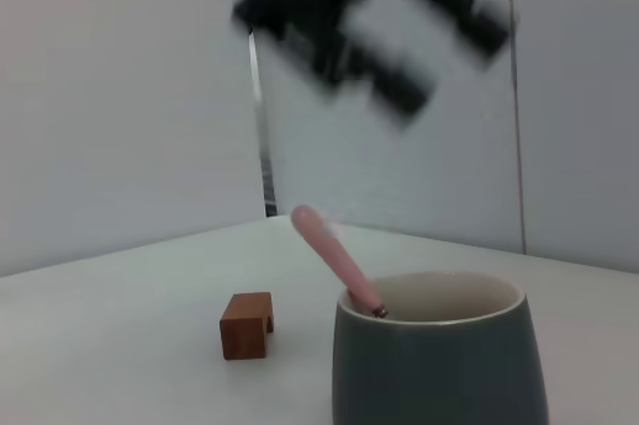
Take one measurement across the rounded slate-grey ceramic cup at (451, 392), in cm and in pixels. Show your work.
Physical span ≈ 8.7 cm
Endpoints: (333, 392), (544, 392)
Apparent span = 544 − 333 = 211 px
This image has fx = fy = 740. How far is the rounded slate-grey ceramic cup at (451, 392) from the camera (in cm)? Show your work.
Distance = focal length × physical span ÷ apparent span = 740 × 8.7 ÷ 211 = 30.5 cm
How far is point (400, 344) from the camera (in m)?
0.295
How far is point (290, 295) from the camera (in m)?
0.663
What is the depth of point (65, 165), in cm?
89.1
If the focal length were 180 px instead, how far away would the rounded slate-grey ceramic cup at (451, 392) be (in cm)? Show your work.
Distance = focal length × physical span ÷ apparent span = 180 × 8.7 ÷ 211 = 7.4 cm
